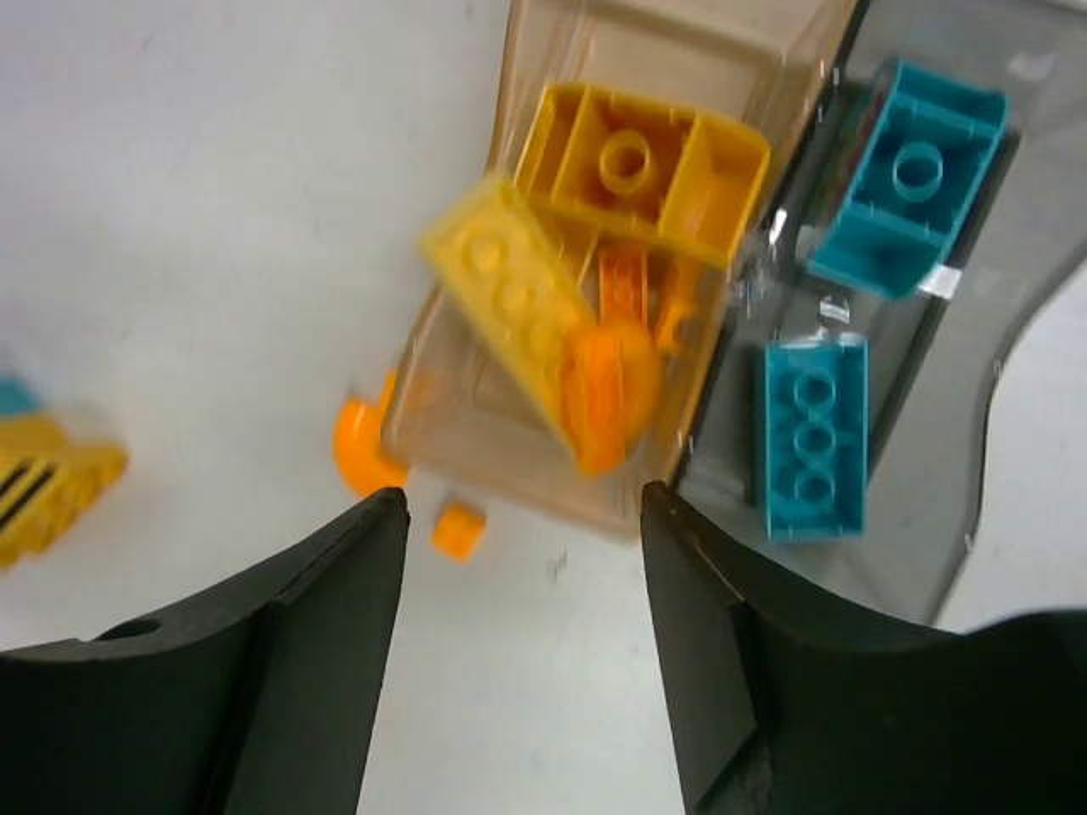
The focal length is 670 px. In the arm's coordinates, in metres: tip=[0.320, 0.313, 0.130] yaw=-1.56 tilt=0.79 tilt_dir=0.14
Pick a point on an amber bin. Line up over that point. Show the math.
Amber bin: pixel (510, 469)
Going straight down, the gripper lands at: (559, 450)
Gap right in the picture ~ -0.022 m
Gap up in the picture ~ -0.012 m
Picture right, in the arm's axes = (cos(yaw), sin(yaw)) = (cos(-1.56), sin(-1.56)) = (0.011, -1.000)
Picture up, in the arm's axes = (-sin(yaw), cos(yaw)) = (1.000, 0.011)
Move = gap right * picture right + gap up * picture up = -0.022 * (0.011, -1.000) + (-0.012) * (1.000, 0.011) = (-0.012, 0.022) m
Goal = tip + move = (0.320, 0.313) + (-0.012, 0.022) = (0.308, 0.335) m
Distance to move = sqrt((-0.012)**2 + 0.022**2) = 0.025 m
Lined up before the move (within 0.02 m)? 0.025 >= 0.02, so no
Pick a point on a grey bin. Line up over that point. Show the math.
Grey bin: pixel (1001, 338)
Going straight down, the gripper lands at: (559, 450)
Gap right in the picture ~ 0.148 m
Gap up in the picture ~ 0.035 m
Picture right, in the arm's axes = (cos(yaw), sin(yaw)) = (cos(-1.56), sin(-1.56)) = (0.011, -1.000)
Picture up, in the arm's axes = (-sin(yaw), cos(yaw)) = (1.000, 0.011)
Move = gap right * picture right + gap up * picture up = 0.148 * (0.011, -1.000) + 0.035 * (1.000, 0.011) = (0.037, -0.148) m
Goal = tip + move = (0.320, 0.313) + (0.037, -0.148) = (0.357, 0.165) m
Distance to move = sqrt(0.037**2 + (-0.148)**2) = 0.153 m
Lined up before the move (within 0.02 m)? 0.153 >= 0.02, so no
